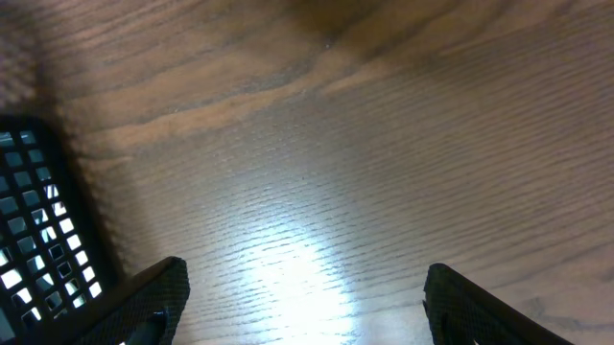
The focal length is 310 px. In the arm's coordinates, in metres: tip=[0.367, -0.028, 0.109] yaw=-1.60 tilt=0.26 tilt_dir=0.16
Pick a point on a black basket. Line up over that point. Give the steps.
Black basket: pixel (59, 271)
Spot straight below the gripper: (313, 191)
Gap right in the picture ≈ -0.156 m
Gap up in the picture ≈ -0.045 m
Picture right, in the arm's axes = (cos(yaw), sin(yaw)) = (cos(-1.60), sin(-1.60)) = (-0.029, -1.000)
Picture up, in the arm's axes = (-sin(yaw), cos(yaw)) = (1.000, -0.029)
Move = gap right · picture right + gap up · picture up = -0.156 · (-0.029, -1.000) + (-0.045) · (1.000, -0.029) = (-0.040, 0.157) m
Goal = tip + move = (0.367, -0.028) + (-0.040, 0.157) = (0.327, 0.129) m
Distance to move = √((-0.040)² + 0.157²) = 0.162 m
Lined up already (within 0.02 m)? 0.162 ≥ 0.02, so no
